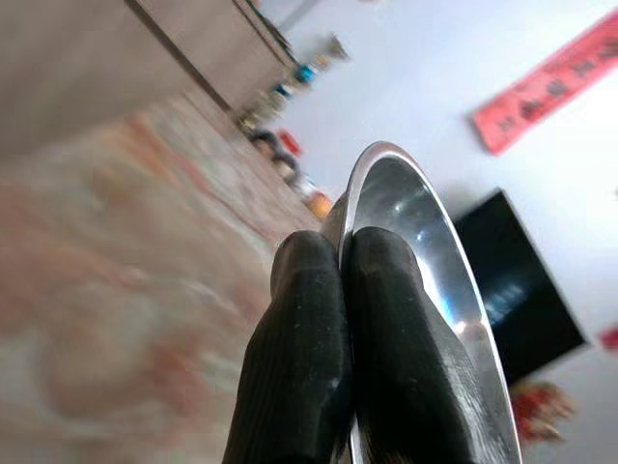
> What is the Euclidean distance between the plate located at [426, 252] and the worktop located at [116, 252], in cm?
20.5 cm.
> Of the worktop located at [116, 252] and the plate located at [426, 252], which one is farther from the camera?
The worktop.
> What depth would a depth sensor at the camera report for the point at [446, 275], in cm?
22.6 cm.
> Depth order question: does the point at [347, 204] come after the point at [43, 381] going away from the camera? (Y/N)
N.
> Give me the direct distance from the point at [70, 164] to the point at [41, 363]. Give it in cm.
16.6 cm.
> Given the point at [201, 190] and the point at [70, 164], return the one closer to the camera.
The point at [70, 164].
